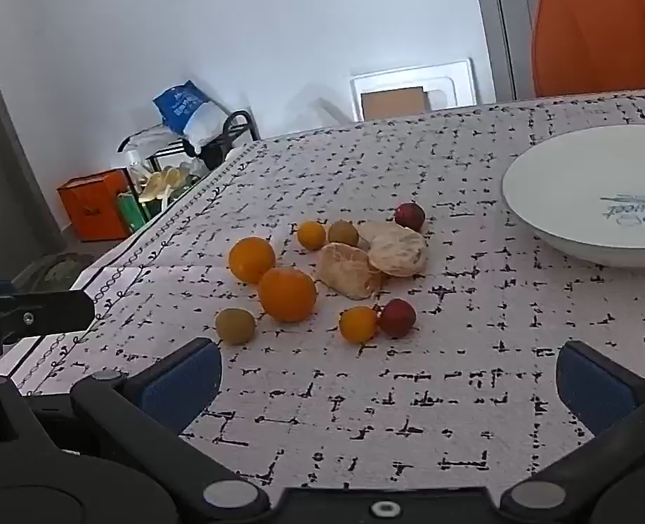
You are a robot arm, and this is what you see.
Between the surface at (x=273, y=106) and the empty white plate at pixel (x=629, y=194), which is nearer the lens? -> The empty white plate at pixel (x=629, y=194)
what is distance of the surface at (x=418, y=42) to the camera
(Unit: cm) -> 177.2 centimetres
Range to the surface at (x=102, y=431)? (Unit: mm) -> 76 millimetres
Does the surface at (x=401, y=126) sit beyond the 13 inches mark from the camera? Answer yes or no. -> Yes
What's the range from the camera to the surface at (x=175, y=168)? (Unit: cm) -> 221.9 centimetres
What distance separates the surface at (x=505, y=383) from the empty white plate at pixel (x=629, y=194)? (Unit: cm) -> 21.8 centimetres
